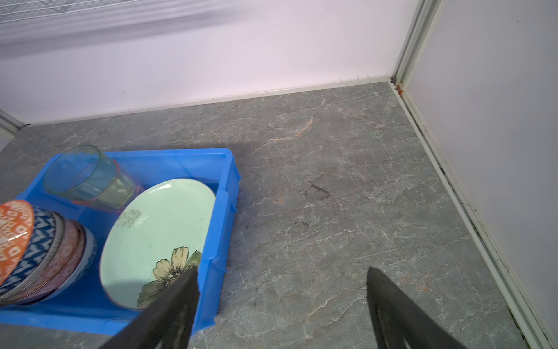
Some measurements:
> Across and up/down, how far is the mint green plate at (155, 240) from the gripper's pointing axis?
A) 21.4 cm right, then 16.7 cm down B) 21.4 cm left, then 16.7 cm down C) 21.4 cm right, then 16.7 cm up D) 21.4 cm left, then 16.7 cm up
B) 21.4 cm left, then 16.7 cm down
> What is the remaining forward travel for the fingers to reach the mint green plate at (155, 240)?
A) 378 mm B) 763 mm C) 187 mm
C) 187 mm
